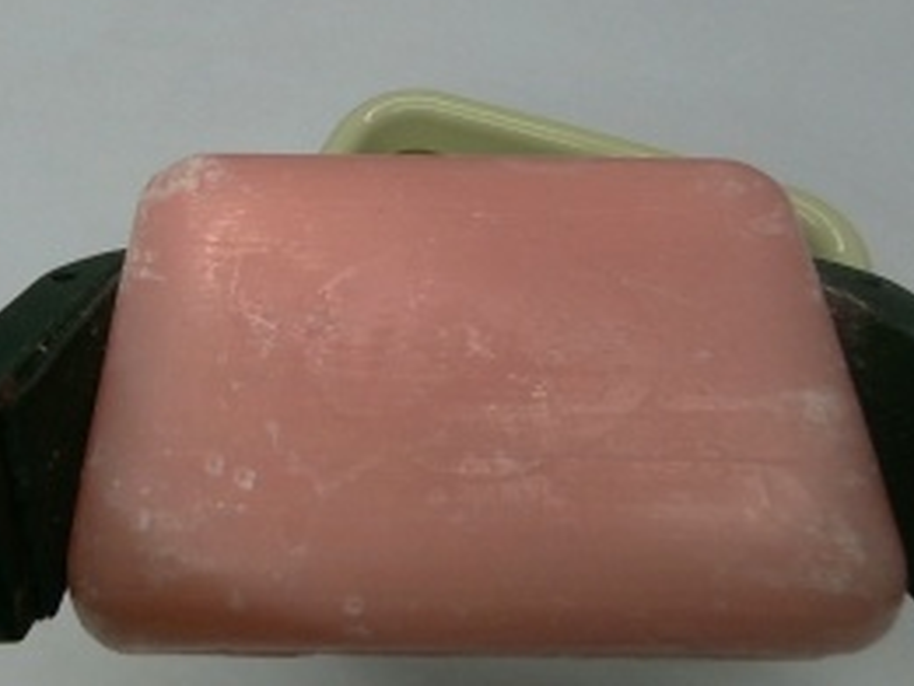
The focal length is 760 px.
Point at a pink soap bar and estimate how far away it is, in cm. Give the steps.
Position in the image: (481, 432)
Edges: (99, 405), (856, 405)
Apparent span = 856 − 99 = 757 px
Actual span ≈ 7.1 cm
Distance = focal length × actual span ÷ apparent span = 760 × 7.1 ÷ 757 = 7.1 cm
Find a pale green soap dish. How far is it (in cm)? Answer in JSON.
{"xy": [404, 120], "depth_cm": 19.1}
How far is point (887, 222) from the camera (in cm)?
19.5
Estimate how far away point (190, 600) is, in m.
0.06
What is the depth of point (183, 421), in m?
0.07
